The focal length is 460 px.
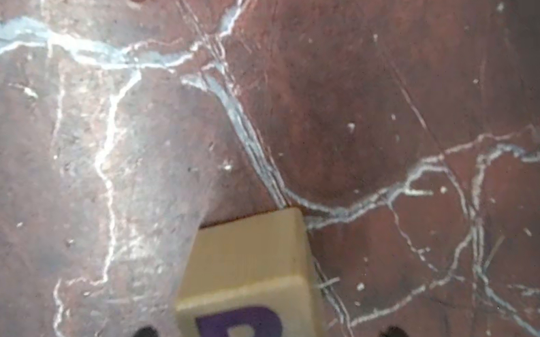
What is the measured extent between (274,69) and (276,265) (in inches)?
1.69

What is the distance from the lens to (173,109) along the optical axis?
0.383 feet

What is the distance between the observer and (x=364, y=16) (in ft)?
0.351

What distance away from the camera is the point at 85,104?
4.61 inches

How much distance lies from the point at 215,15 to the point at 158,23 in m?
0.014

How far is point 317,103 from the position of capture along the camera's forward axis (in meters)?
0.115

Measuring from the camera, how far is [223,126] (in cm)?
11.8

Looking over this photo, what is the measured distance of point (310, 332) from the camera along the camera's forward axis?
104mm

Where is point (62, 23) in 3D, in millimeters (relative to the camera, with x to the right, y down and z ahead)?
(-51, -34, 109)

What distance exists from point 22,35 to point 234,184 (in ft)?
0.210

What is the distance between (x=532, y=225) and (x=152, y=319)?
0.354 ft

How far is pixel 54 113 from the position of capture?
11.8 centimetres

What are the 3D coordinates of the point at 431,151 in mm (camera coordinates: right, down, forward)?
(42, -5, 119)

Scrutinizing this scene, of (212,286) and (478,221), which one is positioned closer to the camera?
(212,286)

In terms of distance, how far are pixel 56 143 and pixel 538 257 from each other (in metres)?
0.132

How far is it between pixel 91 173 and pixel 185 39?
4.3 centimetres

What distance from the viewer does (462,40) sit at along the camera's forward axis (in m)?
0.108

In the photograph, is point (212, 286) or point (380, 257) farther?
point (380, 257)

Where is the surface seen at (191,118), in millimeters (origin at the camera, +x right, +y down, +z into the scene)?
(-20, -13, 118)

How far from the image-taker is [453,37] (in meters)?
0.108

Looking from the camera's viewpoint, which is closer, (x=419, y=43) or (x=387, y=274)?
(x=419, y=43)
